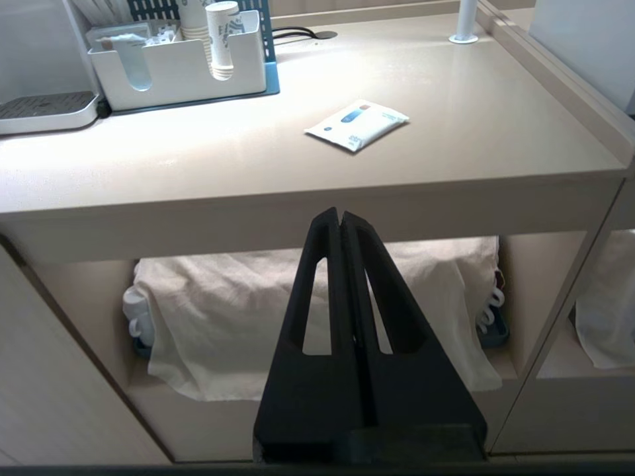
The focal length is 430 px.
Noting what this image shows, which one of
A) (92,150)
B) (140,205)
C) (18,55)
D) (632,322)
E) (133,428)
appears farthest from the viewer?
(133,428)

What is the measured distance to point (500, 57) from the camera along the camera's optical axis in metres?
0.825

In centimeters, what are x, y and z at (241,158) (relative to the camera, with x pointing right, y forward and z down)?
(-11.0, 61.4, -11.3)

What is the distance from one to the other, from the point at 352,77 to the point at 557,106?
1.137ft

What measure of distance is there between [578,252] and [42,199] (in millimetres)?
770

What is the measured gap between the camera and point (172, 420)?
3.251 feet

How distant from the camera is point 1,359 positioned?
0.786 meters

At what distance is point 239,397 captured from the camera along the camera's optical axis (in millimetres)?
900

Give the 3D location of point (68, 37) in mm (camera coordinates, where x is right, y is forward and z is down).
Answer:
(-426, 721, -343)

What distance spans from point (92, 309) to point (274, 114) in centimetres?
49.8

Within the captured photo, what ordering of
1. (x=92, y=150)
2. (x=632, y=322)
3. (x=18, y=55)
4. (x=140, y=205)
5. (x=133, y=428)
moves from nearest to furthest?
1. (x=140, y=205)
2. (x=92, y=150)
3. (x=18, y=55)
4. (x=632, y=322)
5. (x=133, y=428)

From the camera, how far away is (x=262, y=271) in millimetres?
896

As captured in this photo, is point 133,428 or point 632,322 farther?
point 133,428

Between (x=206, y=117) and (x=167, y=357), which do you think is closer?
(x=206, y=117)

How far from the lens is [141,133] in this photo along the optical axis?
70.1cm

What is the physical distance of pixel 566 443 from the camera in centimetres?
108.7

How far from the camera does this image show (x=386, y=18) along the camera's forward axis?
106.3 centimetres

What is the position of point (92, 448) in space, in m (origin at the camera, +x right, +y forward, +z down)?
(-0.574, 1.065, 0.537)

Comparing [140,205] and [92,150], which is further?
[92,150]

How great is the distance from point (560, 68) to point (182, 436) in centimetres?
111.1

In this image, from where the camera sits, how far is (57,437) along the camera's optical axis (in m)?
1.023

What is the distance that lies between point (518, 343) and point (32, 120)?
0.997 metres

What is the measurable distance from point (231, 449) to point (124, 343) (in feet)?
1.397
